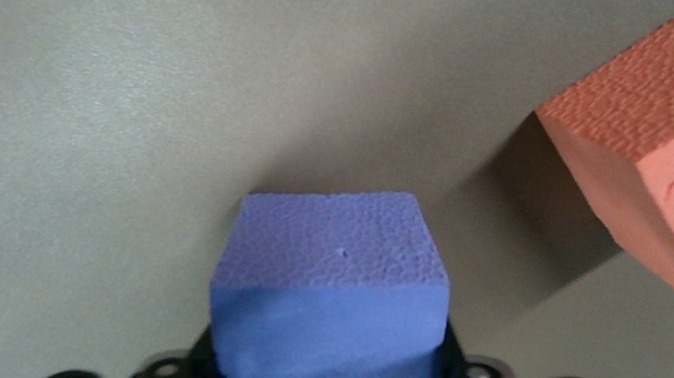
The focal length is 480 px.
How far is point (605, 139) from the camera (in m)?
0.129
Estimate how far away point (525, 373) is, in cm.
20.7
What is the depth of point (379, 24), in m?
0.156
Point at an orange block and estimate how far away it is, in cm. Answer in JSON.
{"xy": [653, 133], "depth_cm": 11.9}
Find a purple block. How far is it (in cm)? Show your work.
Pixel: (330, 284)
Opposite edges: (212, 322), (446, 322)
Size in pixels = 446 − 212 = 234 px
Actual size ≈ 5.9 cm
Depth = focal length × actual size ÷ size in pixels = 480 × 5.9 ÷ 234 = 12.1 cm
